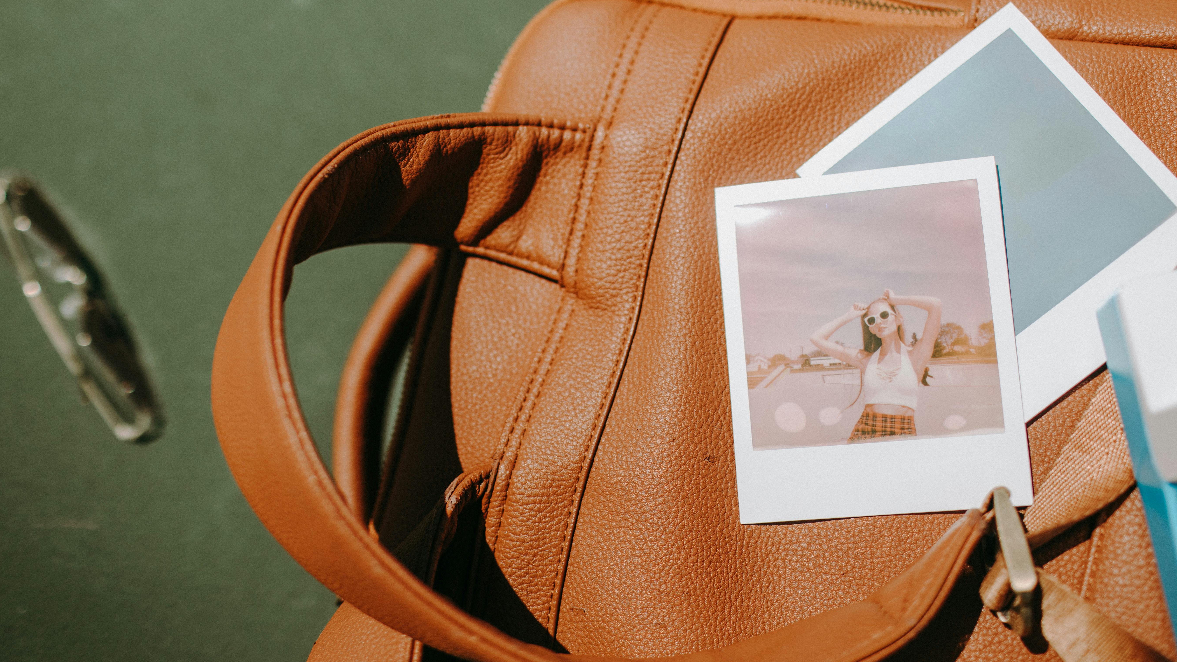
Need to know how long the metal buckle on strap located at column 1017, row 568 is before moving on.
I'd put the metal buckle on strap located at column 1017, row 568 at 4.3 cm.
Find the real distance, not the image one, between the blank instant photo located at column 1044, row 185 and the metal buckle on strap located at column 1017, row 568.
Just about 12.4 cm.
real length of the blank instant photo located at column 1044, row 185?
It's about 9.6 cm long.
Along the viewing direction, how far away is the sunglasses on ground?
48.0 cm.
I'd like the distance from the camera to the blank instant photo located at column 1044, row 185.
Estimated at 30.8 cm.
